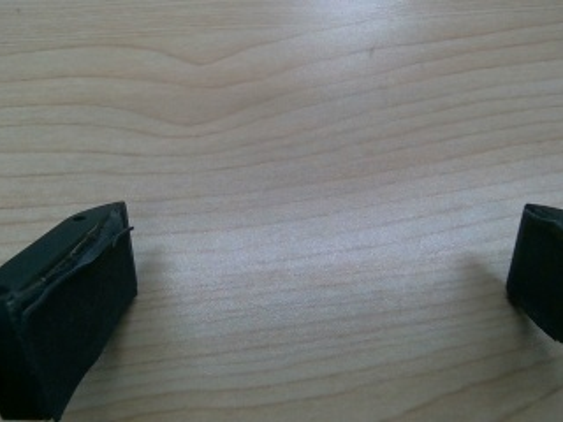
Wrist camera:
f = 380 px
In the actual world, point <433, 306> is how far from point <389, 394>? 28 mm
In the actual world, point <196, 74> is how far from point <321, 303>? 101 mm
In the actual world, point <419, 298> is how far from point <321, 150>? 59 mm
